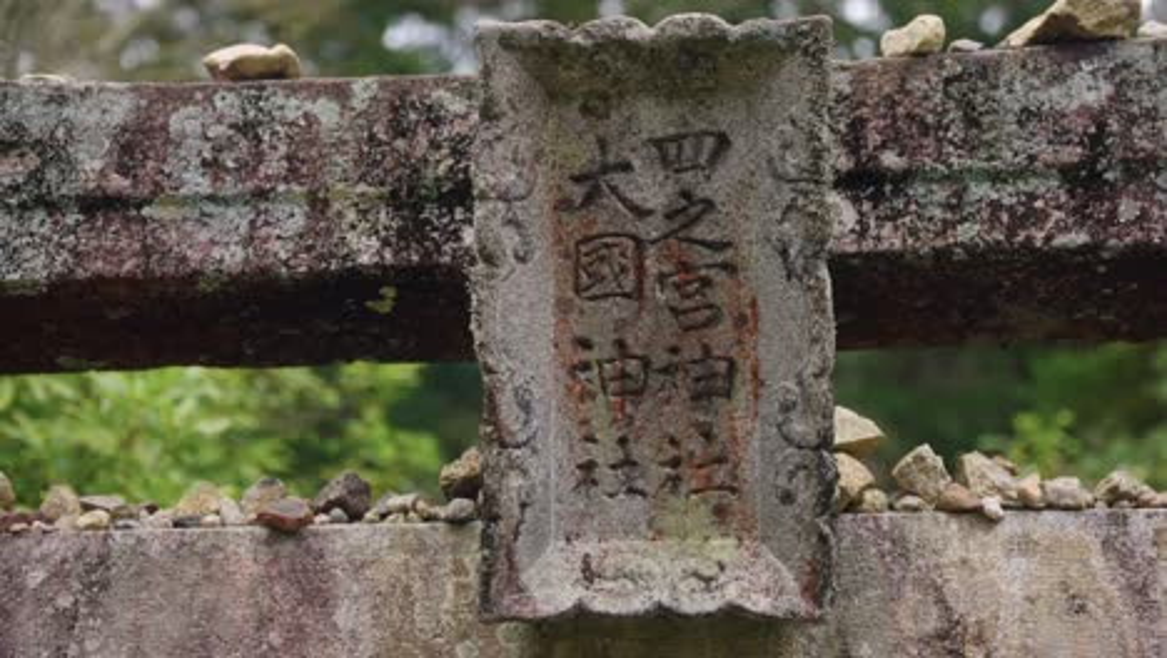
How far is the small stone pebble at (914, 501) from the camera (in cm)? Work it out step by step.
Edges: (892, 504), (931, 504)
Real span ≈ 5.3 cm
Span in pixels = 931 - 892 = 39 px
Focal length ≈ 2120 px
Depth = focal length · real span / span in pixels = 2120 · 5.3 / 39 = 288.1 cm
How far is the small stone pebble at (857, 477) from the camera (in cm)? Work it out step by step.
Edges: (841, 451), (841, 510)
Real span ≈ 8.1 cm
Span in pixels = 510 - 451 = 59 px
Depth = focal length · real span / span in pixels = 2120 · 8.1 / 59 = 291.1 cm
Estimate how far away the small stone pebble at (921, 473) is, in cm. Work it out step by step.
Edges: (902, 457), (941, 494)
Real span ≈ 7.4 cm
Span in pixels = √((941 - 902)² + (494 - 457)²) = 54 px
Depth = focal length · real span / span in pixels = 2120 · 7.4 / 54 = 290.5 cm
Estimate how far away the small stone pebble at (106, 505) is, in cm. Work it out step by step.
Edges: (81, 506), (135, 506)
Real span ≈ 7.8 cm
Span in pixels = 135 - 81 = 54 px
Depth = focal length · real span / span in pixels = 2120 · 7.8 / 54 = 306.2 cm
